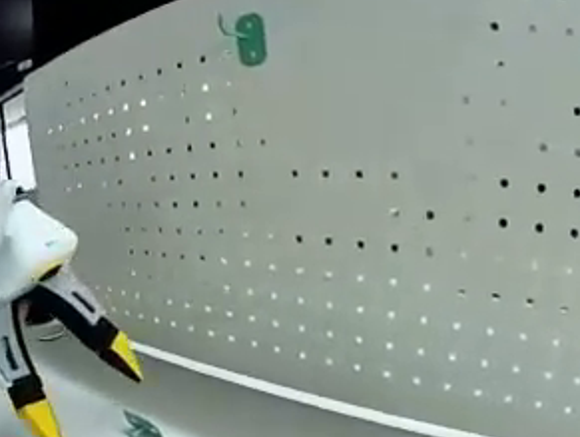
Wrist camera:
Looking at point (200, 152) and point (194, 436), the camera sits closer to point (194, 436).
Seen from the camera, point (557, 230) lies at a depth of 241 millimetres.
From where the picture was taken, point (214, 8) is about 325 millimetres away.
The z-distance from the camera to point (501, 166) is 253 millimetres.
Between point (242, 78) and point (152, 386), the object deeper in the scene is point (152, 386).
